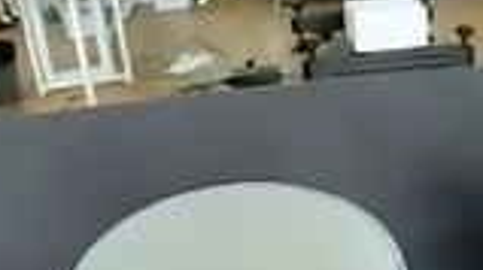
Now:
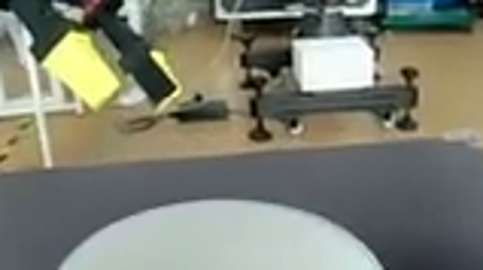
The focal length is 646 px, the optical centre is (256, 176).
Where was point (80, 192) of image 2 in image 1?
[126, 132]
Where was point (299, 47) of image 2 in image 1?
[351, 7]
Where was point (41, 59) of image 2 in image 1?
out of view
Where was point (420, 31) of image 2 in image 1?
out of view
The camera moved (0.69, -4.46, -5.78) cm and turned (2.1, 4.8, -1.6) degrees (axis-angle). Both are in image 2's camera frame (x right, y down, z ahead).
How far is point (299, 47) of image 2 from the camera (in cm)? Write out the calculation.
In image 1: (351, 7)
Lens distortion: too large to triangulate
Depth ≈ 250.5 cm
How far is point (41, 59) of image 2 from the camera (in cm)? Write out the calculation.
In image 1: out of view, so can't triangulate
Depth ≈ 33.0 cm
